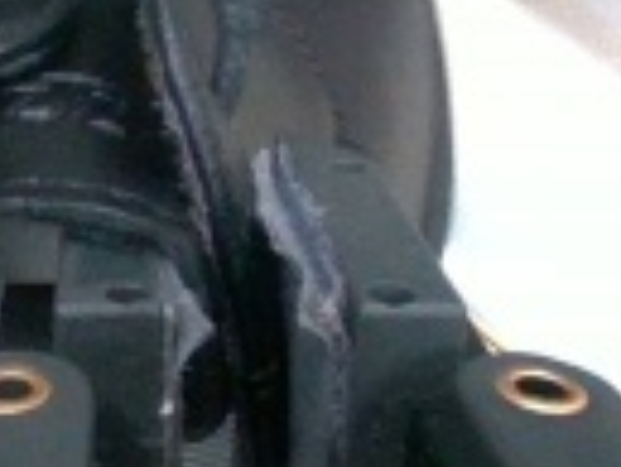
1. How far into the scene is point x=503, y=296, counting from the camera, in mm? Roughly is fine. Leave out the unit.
227
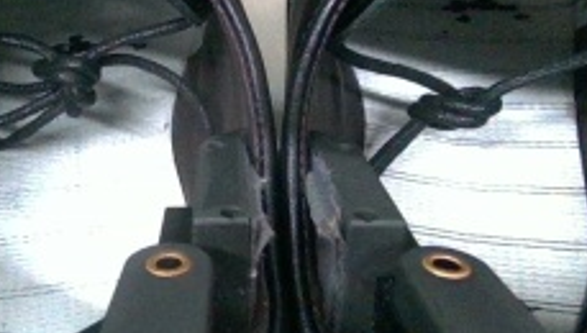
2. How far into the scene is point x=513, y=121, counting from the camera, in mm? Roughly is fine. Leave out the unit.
206
